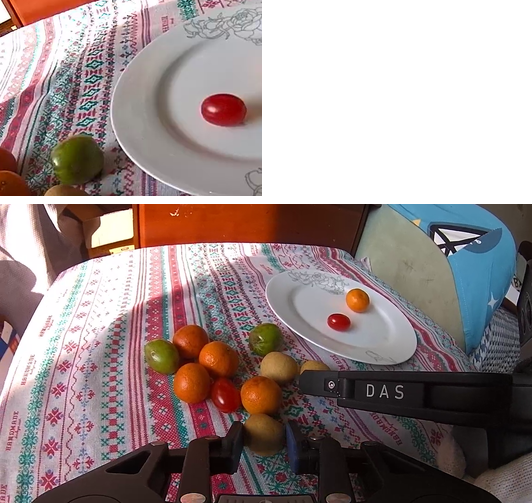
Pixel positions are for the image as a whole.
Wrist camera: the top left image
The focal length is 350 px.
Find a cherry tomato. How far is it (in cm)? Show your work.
Position in the image: (224, 109)
Opposite edges: (223, 93), (223, 126)
Size in pixels = 126 − 93 = 33 px
True size ≈ 1.9 cm
Depth = focal length × true size / size in pixels = 350 × 1.9 / 33 = 20.2 cm
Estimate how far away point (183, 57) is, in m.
0.261
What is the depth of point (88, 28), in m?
0.376
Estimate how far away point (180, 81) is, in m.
0.244
